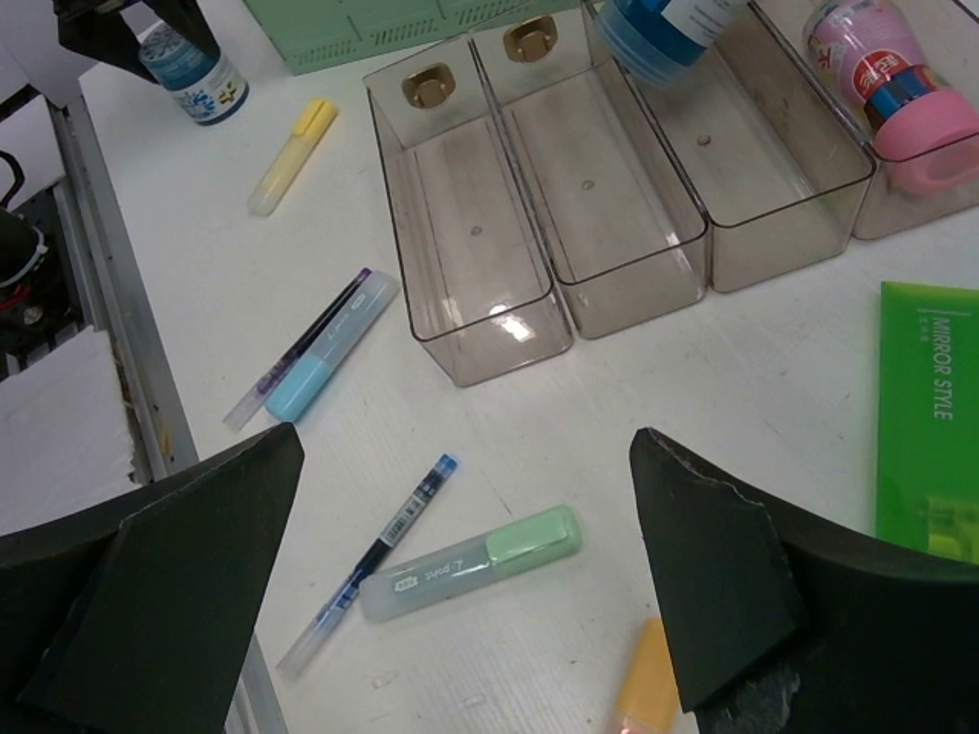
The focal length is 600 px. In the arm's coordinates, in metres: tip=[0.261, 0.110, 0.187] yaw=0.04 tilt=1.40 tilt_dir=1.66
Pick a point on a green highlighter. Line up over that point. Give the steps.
Green highlighter: pixel (545, 535)
Spot straight below the gripper: (573, 572)
Error right in the image ≈ -0.010 m
Error up in the image ≈ 0.016 m
Image right, in the arm's axes = (cos(yaw), sin(yaw)) = (cos(0.04), sin(0.04)) = (0.999, 0.040)
Image up, in the arm's axes = (-sin(yaw), cos(yaw)) = (-0.040, 0.999)
Move = error right · image right + error up · image up = -0.010 · (0.999, 0.040) + 0.016 · (-0.040, 0.999) = (-0.011, 0.016) m
Goal = tip + move = (0.261, 0.110) + (-0.011, 0.016) = (0.250, 0.126) m
Distance to move = √((-0.011)² + 0.016²) = 0.019 m
Already lined up (within 0.02 m)? 0.019 < 0.02, so yes
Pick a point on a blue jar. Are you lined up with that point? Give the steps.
Blue jar: pixel (658, 37)
Spot straight below the gripper: (573, 572)
Error right in the image ≈ 0.079 m
Error up in the image ≈ 0.272 m
Image right, in the arm's axes = (cos(yaw), sin(yaw)) = (cos(0.04), sin(0.04)) = (0.999, 0.040)
Image up, in the arm's axes = (-sin(yaw), cos(yaw)) = (-0.040, 0.999)
Move = error right · image right + error up · image up = 0.079 · (0.999, 0.040) + 0.272 · (-0.040, 0.999) = (0.068, 0.275) m
Goal = tip + move = (0.261, 0.110) + (0.068, 0.275) = (0.329, 0.385) m
Distance to move = √(0.068² + 0.275²) = 0.283 m
Lined up (within 0.02 m)? 0.283 ≥ 0.02, so no
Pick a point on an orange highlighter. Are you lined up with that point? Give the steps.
Orange highlighter: pixel (647, 704)
Spot straight below the gripper: (573, 572)
Error right in the image ≈ 0.030 m
Error up in the image ≈ -0.057 m
Image right, in the arm's axes = (cos(yaw), sin(yaw)) = (cos(0.04), sin(0.04)) = (0.999, 0.040)
Image up, in the arm's axes = (-sin(yaw), cos(yaw)) = (-0.040, 0.999)
Move = error right · image right + error up · image up = 0.030 · (0.999, 0.040) + (-0.057) · (-0.040, 0.999) = (0.032, -0.056) m
Goal = tip + move = (0.261, 0.110) + (0.032, -0.056) = (0.293, 0.054) m
Distance to move = √(0.032² + (-0.056)²) = 0.064 m
Lined up (within 0.02 m)? 0.064 ≥ 0.02, so no
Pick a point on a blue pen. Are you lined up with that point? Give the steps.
Blue pen: pixel (325, 623)
Spot straight below the gripper: (573, 572)
Error right in the image ≈ -0.134 m
Error up in the image ≈ -0.020 m
Image right, in the arm's axes = (cos(yaw), sin(yaw)) = (cos(0.04), sin(0.04)) = (0.999, 0.040)
Image up, in the arm's axes = (-sin(yaw), cos(yaw)) = (-0.040, 0.999)
Move = error right · image right + error up · image up = -0.134 · (0.999, 0.040) + (-0.020) · (-0.040, 0.999) = (-0.133, -0.025) m
Goal = tip + move = (0.261, 0.110) + (-0.133, -0.025) = (0.128, 0.085) m
Distance to move = √((-0.133)² + (-0.025)²) = 0.135 m
Lined up (within 0.02 m)? 0.135 ≥ 0.02, so no
